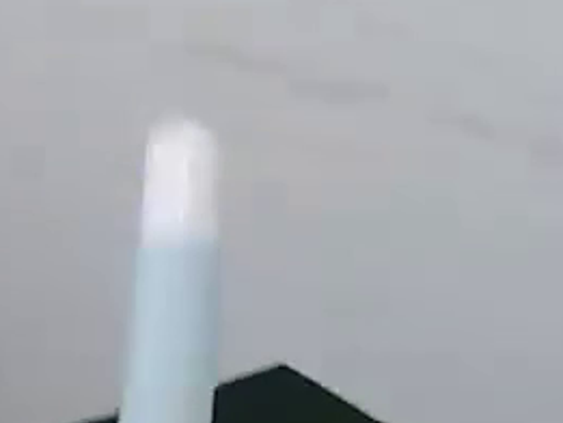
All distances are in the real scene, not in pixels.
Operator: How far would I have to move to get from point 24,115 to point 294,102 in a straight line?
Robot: Approximately 32.7 centimeters.
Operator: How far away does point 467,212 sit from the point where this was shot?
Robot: Approximately 67.5 centimeters.
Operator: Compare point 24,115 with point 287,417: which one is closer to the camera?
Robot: Point 287,417.
